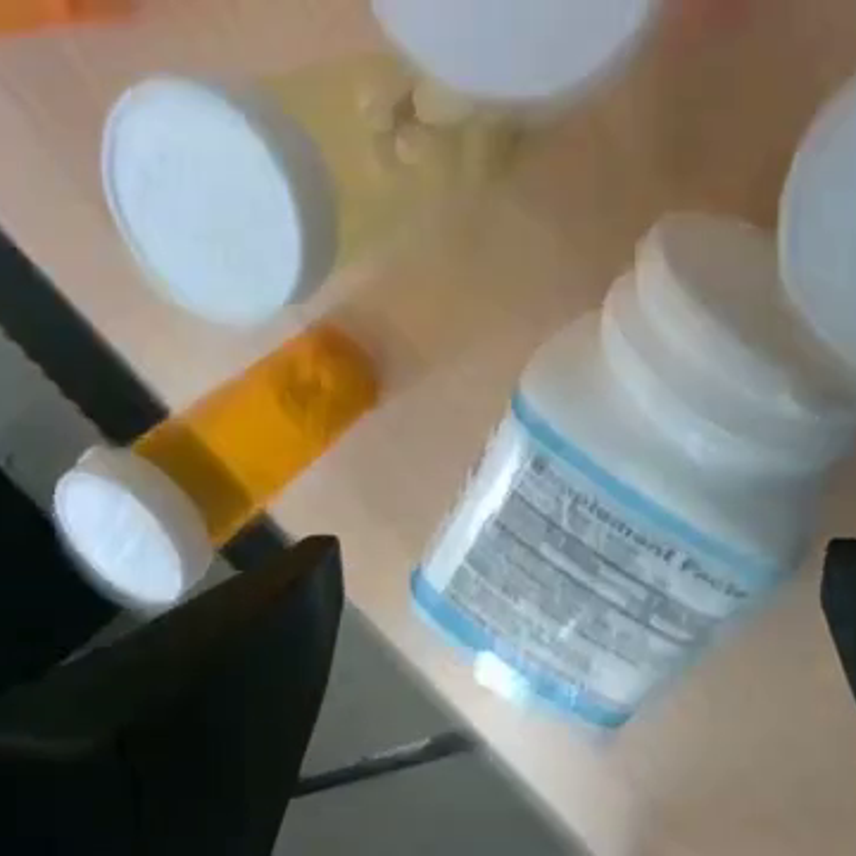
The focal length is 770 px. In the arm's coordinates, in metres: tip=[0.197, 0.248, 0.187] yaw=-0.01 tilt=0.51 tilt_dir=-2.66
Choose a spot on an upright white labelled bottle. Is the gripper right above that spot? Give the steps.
Upright white labelled bottle: pixel (631, 548)
Going straight down, the gripper lands at: (589, 570)
Gap right in the image ≈ 0.007 m
Gap up in the image ≈ 0.010 m
Image right, in the arm's axes = (cos(yaw), sin(yaw)) = (cos(-0.01), sin(-0.01)) = (1.000, -0.010)
Image up, in the arm's axes = (-sin(yaw), cos(yaw)) = (0.010, 1.000)
Move = gap right · image right + gap up · image up = 0.007 · (1.000, -0.010) + 0.010 · (0.010, 1.000) = (0.007, 0.010) m
Goal = tip + move = (0.197, 0.248) + (0.007, 0.010) = (0.204, 0.258) m
Length of the move = √(0.007² + 0.010²) = 0.012 m
Lined up (within 0.02 m)? 0.012 < 0.02, so yes
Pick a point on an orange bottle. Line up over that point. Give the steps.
Orange bottle: pixel (227, 464)
Going straight down, the gripper lands at: (589, 570)
Gap right in the image ≈ -0.067 m
Gap up in the image ≈ -0.002 m
Image right, in the arm's axes = (cos(yaw), sin(yaw)) = (cos(-0.01), sin(-0.01)) = (1.000, -0.010)
Image up, in the arm's axes = (-sin(yaw), cos(yaw)) = (0.010, 1.000)
Move = gap right · image right + gap up · image up = -0.067 · (1.000, -0.010) + (-0.002) · (0.010, 1.000) = (-0.067, -0.001) m
Goal = tip + move = (0.197, 0.248) + (-0.067, -0.001) = (0.130, 0.247) m
Length of the move = √((-0.067)² + (-0.001)²) = 0.067 m
Lined up to begin with (within 0.02 m)? 0.067 ≥ 0.02, so no
